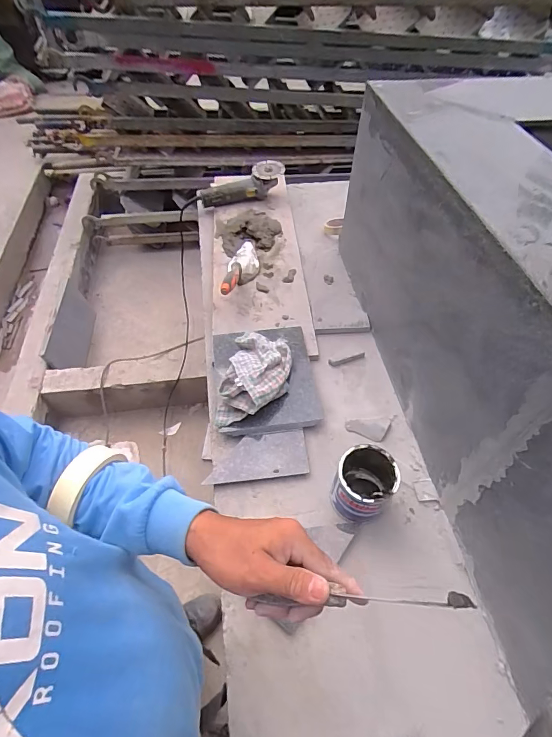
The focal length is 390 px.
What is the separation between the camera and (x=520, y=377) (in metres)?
0.49

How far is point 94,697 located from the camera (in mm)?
237

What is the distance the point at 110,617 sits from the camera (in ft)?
0.90

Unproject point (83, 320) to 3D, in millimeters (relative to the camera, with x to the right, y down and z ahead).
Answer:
(-988, -246, 1994)

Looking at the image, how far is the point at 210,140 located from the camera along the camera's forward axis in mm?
2187

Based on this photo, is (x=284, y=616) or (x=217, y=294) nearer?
(x=284, y=616)

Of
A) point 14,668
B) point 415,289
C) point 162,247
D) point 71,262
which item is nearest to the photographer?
point 14,668

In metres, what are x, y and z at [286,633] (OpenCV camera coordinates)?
(0.017, 0.420, 0.617)

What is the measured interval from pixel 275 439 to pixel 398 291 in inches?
18.03

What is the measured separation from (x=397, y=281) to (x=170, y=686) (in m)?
0.85

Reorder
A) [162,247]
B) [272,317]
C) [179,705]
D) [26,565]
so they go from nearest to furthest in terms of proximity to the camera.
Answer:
[26,565], [179,705], [272,317], [162,247]

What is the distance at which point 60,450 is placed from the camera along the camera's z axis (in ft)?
1.27

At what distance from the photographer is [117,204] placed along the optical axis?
2370 mm

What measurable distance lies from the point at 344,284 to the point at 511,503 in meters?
0.74

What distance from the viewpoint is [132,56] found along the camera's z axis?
2.10 m

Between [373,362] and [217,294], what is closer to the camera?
[373,362]

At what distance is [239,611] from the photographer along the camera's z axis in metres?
0.64

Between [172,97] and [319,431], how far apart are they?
223.5 centimetres

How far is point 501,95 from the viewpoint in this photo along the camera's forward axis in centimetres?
97.9

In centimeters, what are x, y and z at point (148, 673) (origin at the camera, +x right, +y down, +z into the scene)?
(-9.3, 22.3, 28.4)

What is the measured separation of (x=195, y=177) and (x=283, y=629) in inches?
90.60

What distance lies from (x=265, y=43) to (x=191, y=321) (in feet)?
4.77

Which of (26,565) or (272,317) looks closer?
(26,565)
